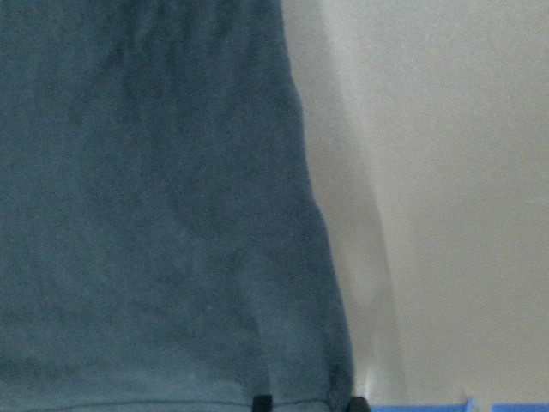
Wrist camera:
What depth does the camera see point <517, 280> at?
14.1 centimetres
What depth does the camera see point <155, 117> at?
16.0 centimetres
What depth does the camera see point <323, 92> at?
14.7 centimetres
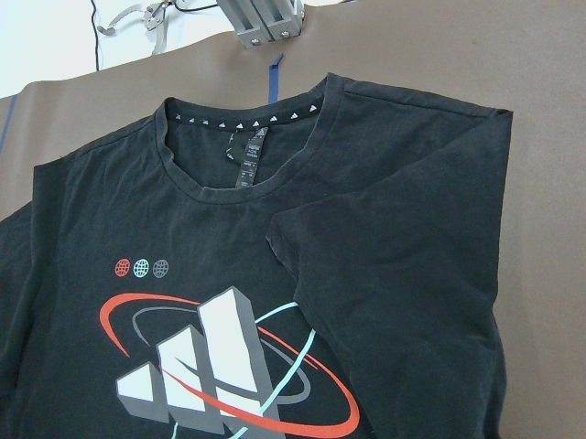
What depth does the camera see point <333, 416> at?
30.2 centimetres
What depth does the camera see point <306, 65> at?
41.6 centimetres
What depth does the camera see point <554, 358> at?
26.7 centimetres
